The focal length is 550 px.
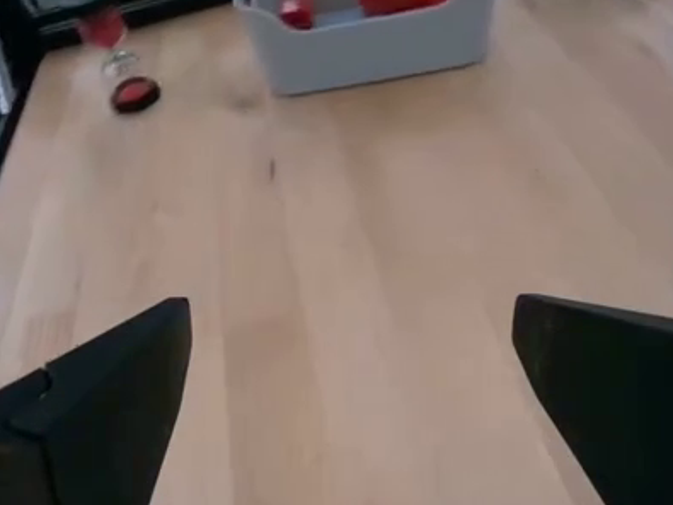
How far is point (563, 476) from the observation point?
0.241 metres

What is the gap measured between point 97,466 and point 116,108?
1.528 ft

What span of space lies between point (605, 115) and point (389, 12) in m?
0.179

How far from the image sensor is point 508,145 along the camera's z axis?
1.220 feet

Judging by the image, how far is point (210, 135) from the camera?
1.425 ft

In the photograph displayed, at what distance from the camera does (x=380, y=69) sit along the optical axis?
1.393 feet

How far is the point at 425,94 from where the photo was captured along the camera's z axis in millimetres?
422

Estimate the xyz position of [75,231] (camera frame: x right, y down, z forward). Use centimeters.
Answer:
(-18.8, -1.5, 38.9)

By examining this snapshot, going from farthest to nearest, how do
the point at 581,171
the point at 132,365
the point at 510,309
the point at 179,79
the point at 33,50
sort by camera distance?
1. the point at 33,50
2. the point at 179,79
3. the point at 581,171
4. the point at 510,309
5. the point at 132,365

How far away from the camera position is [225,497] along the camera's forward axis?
0.839 ft

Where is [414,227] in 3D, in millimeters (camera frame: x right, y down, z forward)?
(47, -15, 340)

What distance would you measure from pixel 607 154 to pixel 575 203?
5.0 cm

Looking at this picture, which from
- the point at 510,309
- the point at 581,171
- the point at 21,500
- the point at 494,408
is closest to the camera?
the point at 21,500

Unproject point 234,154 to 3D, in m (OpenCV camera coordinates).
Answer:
(-0.078, -0.074, 0.413)

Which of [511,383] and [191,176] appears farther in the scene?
[191,176]

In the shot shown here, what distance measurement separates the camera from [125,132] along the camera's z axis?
1.504ft

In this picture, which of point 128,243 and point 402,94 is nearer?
point 128,243

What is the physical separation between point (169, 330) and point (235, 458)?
194 mm

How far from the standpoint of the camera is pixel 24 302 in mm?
353

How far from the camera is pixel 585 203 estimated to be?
1.084 feet

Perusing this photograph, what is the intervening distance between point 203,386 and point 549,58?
34.5 cm

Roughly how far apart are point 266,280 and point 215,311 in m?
0.035
